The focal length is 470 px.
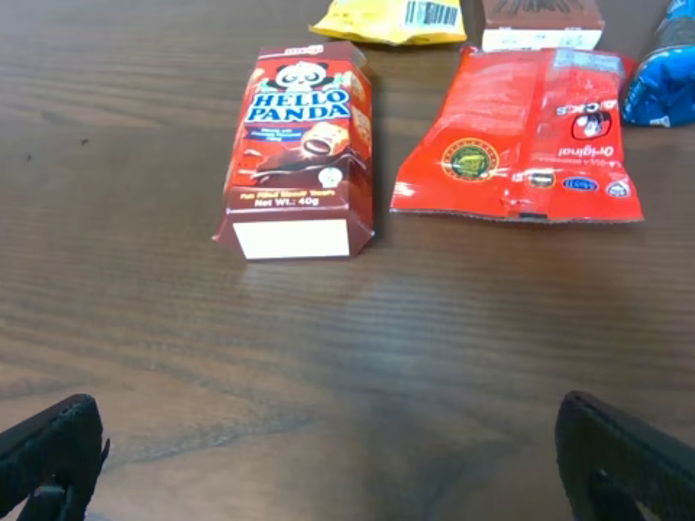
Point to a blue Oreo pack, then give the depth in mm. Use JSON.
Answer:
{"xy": [681, 42], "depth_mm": 270}

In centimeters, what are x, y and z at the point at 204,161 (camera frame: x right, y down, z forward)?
(-9.0, -6.3, 29.2)

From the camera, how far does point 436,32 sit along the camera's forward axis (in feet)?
1.05

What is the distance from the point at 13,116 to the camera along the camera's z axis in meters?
0.33

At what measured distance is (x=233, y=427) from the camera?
7.88 inches

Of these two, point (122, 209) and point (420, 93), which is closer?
point (122, 209)

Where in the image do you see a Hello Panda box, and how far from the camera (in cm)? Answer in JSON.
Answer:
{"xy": [303, 145], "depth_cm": 23.1}

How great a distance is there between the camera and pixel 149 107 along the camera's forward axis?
326 mm

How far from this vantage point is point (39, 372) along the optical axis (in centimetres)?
21.6

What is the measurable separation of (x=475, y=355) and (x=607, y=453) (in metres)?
0.14

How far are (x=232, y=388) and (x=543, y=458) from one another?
0.13 meters

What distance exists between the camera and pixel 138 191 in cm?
28.0

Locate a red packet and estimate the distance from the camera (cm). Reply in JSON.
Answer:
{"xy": [529, 138], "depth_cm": 24.0}

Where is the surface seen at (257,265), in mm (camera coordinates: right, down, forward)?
(-48, 3, 247)

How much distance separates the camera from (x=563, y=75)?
0.26 meters

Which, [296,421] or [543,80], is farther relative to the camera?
[543,80]

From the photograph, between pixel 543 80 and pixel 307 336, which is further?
pixel 543 80

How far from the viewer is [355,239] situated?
231mm

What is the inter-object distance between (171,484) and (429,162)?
0.627 feet

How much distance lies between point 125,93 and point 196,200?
0.13 m
